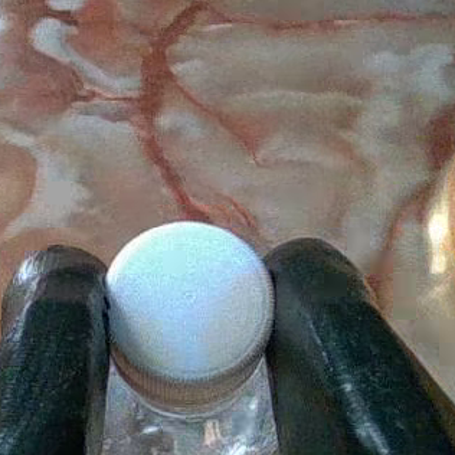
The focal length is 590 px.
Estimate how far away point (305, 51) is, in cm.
28.1
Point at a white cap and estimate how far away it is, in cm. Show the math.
Location: (189, 287)
Edge pixels: (184, 222), (198, 405)
Size in pixels = √((198 - 184)² + (405 - 222)²) = 184 px
Actual size ≈ 3.0 cm
Depth = focal length × actual size / size in pixels = 590 × 3.0 / 184 = 9.6 cm
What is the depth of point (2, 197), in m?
0.247
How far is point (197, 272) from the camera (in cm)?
9.3
